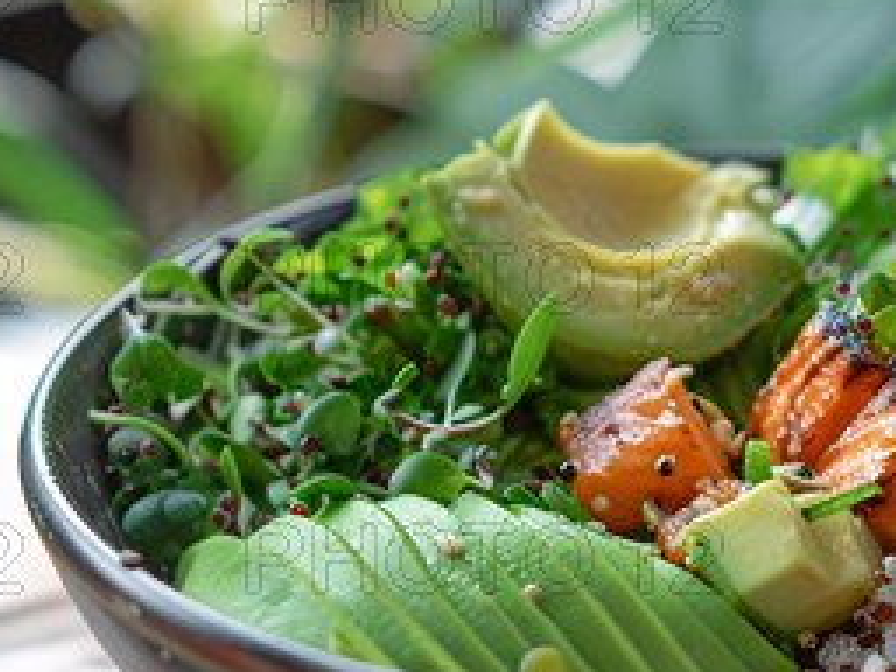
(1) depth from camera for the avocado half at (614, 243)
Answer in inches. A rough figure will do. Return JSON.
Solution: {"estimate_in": 26}
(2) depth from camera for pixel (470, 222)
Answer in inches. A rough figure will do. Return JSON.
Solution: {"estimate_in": 25}
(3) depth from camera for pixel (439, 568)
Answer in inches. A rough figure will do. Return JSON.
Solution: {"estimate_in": 22}
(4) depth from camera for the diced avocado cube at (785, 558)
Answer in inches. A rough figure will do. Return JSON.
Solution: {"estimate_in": 22}
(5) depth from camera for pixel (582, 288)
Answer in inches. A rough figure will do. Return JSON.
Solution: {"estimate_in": 25}
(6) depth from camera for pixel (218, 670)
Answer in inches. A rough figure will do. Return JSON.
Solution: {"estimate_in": 21}
